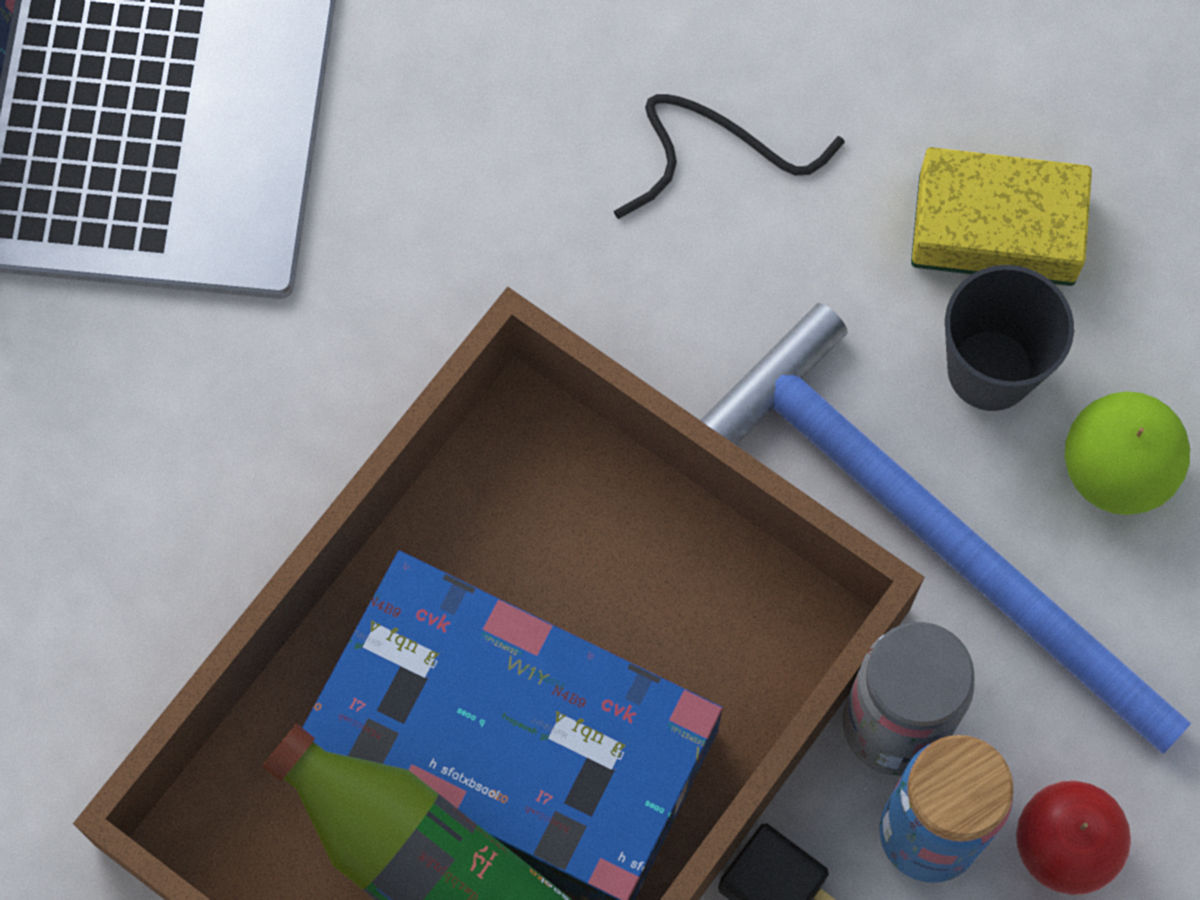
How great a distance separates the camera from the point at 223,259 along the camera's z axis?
1659 mm

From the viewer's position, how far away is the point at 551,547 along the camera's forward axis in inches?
63.43

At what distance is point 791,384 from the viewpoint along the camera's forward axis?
1.621 metres

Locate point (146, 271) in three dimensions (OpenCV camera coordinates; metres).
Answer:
(-0.281, -0.111, 1.657)

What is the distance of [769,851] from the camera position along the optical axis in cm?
151.8

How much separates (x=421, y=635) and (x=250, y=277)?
274 mm

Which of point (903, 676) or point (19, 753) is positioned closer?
point (903, 676)

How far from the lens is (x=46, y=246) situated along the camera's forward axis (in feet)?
5.451

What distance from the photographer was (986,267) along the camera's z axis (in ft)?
5.435

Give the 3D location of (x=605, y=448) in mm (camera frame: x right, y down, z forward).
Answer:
(3, -1, 1631)

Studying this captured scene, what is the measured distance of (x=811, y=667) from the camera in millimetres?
1589

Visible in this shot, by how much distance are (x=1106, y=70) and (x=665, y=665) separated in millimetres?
486

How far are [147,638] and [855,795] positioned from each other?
1.412ft

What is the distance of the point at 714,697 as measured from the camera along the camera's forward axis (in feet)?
5.192

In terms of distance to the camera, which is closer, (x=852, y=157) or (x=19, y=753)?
(x=19, y=753)

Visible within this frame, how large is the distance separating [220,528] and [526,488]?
0.612 feet

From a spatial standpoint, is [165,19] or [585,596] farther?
[165,19]
